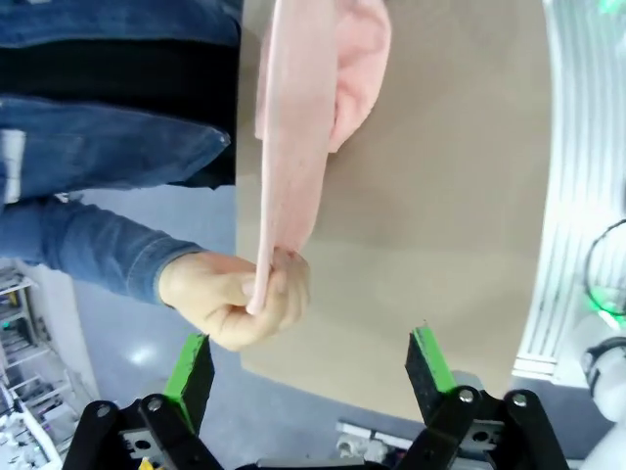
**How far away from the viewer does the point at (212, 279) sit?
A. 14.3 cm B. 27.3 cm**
B. 27.3 cm

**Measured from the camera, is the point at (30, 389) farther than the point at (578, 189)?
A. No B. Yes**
B. Yes

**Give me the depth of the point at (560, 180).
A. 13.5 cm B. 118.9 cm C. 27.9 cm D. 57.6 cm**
D. 57.6 cm

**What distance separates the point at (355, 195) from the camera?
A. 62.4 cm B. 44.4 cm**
A. 62.4 cm

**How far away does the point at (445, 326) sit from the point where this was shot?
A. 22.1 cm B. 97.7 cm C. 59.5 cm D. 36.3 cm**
C. 59.5 cm

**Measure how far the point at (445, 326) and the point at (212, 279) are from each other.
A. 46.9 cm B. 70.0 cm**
A. 46.9 cm

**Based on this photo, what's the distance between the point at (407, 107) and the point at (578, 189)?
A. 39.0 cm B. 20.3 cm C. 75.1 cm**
A. 39.0 cm

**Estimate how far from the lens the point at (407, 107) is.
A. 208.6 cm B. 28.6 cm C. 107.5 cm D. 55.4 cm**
D. 55.4 cm

